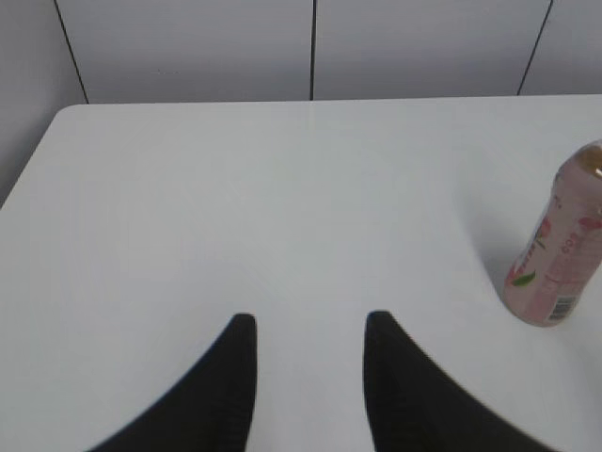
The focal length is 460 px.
Given 40 inches, is the point at x=47, y=109 nearer the camera than that? Yes or no?
yes

I need to know if the point at x=584, y=172 is closer than 6 inches to the camera. Yes or no?
no

The point at x=37, y=402 — depth, in inches?
14.6

Is the camera more than 35 inches away from the point at x=537, y=141? Yes or no?
no

